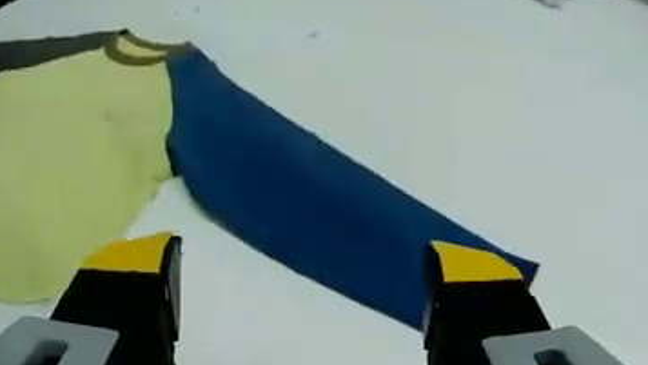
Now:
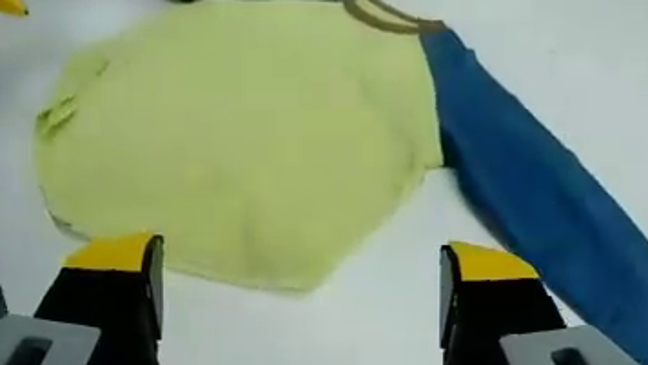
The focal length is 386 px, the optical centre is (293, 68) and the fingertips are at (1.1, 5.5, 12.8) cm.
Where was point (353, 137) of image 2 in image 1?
[101, 167]
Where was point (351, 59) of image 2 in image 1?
[107, 98]
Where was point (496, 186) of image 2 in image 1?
[221, 184]
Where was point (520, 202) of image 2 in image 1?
[246, 192]
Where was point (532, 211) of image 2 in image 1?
[259, 198]
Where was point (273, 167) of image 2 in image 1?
[45, 207]
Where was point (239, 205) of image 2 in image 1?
[25, 245]
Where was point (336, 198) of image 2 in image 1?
[88, 221]
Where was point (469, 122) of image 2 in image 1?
[201, 131]
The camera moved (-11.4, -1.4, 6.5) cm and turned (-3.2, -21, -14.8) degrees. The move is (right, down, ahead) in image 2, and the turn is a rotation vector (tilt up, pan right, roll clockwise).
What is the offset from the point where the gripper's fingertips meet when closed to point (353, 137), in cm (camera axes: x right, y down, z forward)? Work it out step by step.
In image 1: (101, 167)
Lens distortion: too large to triangulate
Estimated depth ≈ 29.7 cm
Right of the camera = (x - centre x) * depth / focal length = (353 - 293) * 29.7 / 386 = 4.6 cm
Down from the camera = (y - centre y) * depth / focal length = (137 - 68) * 29.7 / 386 = 5.3 cm
From the fingertips = (right, down, depth) - fingertips = (4.6, 5.3, 29.7) - (1.1, 5.5, 12.8) = (3.5, -0.2, 16.9) cm
Between the fingers? no
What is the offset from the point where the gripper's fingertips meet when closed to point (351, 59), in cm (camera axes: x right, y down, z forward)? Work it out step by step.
In image 1: (107, 98)
Lens distortion: too large to triangulate
Estimated depth ≈ 38.4 cm
Right of the camera = (x - centre x) * depth / focal length = (351 - 293) * 38.4 / 386 = 5.8 cm
Down from the camera = (y - centre y) * depth / focal length = (59 - 68) * 38.4 / 386 = -0.9 cm
From the fingertips = (right, down, depth) - fingertips = (5.8, -0.9, 38.4) - (1.1, 5.5, 12.8) = (4.7, -6.4, 25.6) cm
Between the fingers? no
